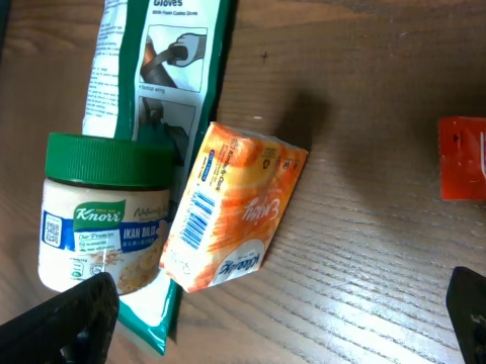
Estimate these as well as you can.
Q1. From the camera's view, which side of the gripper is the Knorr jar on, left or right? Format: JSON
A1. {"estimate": "left"}

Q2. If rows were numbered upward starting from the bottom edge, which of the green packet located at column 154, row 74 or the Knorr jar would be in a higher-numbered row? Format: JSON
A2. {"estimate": "the green packet"}

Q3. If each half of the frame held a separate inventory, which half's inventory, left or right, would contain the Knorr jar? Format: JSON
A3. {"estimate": "left"}

